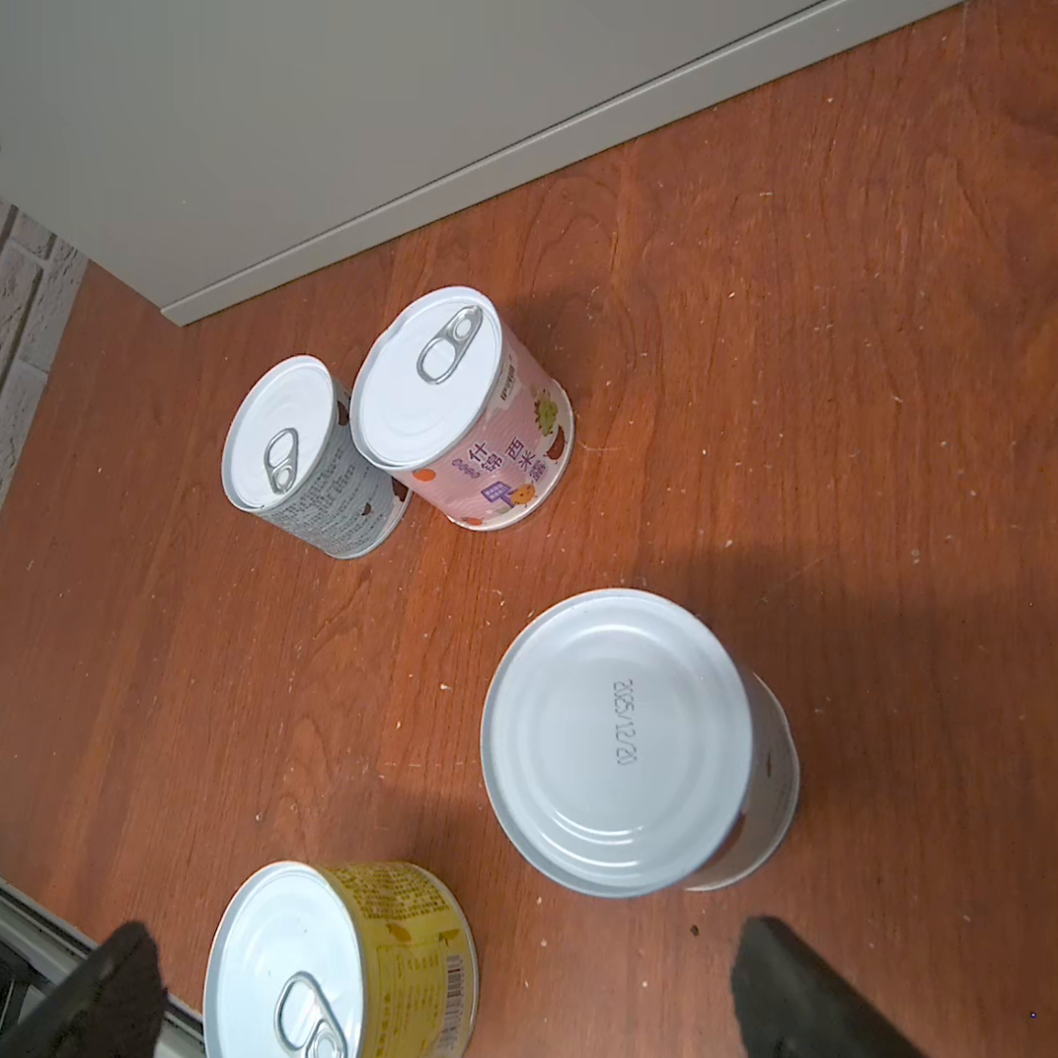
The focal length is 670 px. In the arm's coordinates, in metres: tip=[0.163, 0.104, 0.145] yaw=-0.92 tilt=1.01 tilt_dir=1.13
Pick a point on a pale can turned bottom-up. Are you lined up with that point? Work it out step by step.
Pale can turned bottom-up: pixel (623, 738)
Going straight down, the gripper lands at: (713, 904)
Error right in the picture ≈ -0.001 m
Error up in the picture ≈ 0.040 m
Picture right, in the arm's axes = (cos(yaw), sin(yaw)) = (cos(-0.92), sin(-0.92)) = (0.606, -0.796)
Picture up, in the arm's axes = (-sin(yaw), cos(yaw)) = (0.796, 0.606)
Move = error right × picture right + error up × picture up = -0.001 × (0.606, -0.796) + 0.040 × (0.796, 0.606) = (0.031, 0.025) m
Goal = tip + move = (0.163, 0.104) + (0.031, 0.025) = (0.194, 0.129) m
Length of the move = √(0.031² + 0.025²) = 0.040 m
Lined up (within 0.02 m)? 0.040 ≥ 0.02, so no
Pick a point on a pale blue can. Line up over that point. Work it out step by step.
Pale blue can: pixel (304, 452)
Going straight down, the gripper lands at: (713, 904)
Error right in the picture ≈ -0.138 m
Error up in the picture ≈ 0.173 m
Picture right, in the arm's axes = (cos(yaw), sin(yaw)) = (cos(-0.92), sin(-0.92)) = (0.606, -0.796)
Picture up, in the arm's axes = (-sin(yaw), cos(yaw)) = (0.796, 0.606)
Move = error right × picture right + error up × picture up = -0.138 × (0.606, -0.796) + 0.173 × (0.796, 0.606) = (0.054, 0.215) m
Goal = tip + move = (0.163, 0.104) + (0.054, 0.215) = (0.217, 0.319) m
Length of the move = √(0.054² + 0.215²) = 0.222 m
Lined up before the move (within 0.02 m)? 0.222 ≥ 0.02, so no
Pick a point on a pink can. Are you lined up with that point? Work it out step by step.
Pink can: pixel (460, 411)
Going straight down, the gripper lands at: (713, 904)
Error right in the picture ≈ -0.052 m
Error up in the picture ≈ 0.158 m
Picture right, in the arm's axes = (cos(yaw), sin(yaw)) = (cos(-0.92), sin(-0.92)) = (0.606, -0.796)
Picture up, in the arm's axes = (-sin(yaw), cos(yaw)) = (0.796, 0.606)
Move = error right × picture right + error up × picture up = -0.052 × (0.606, -0.796) + 0.158 × (0.796, 0.606) = (0.094, 0.137) m
Goal = tip + move = (0.163, 0.104) + (0.094, 0.137) = (0.257, 0.241) m
Length of the move = √(0.094² + 0.137²) = 0.166 m
Lined up (within 0.02 m)? 0.166 ≥ 0.02, so no
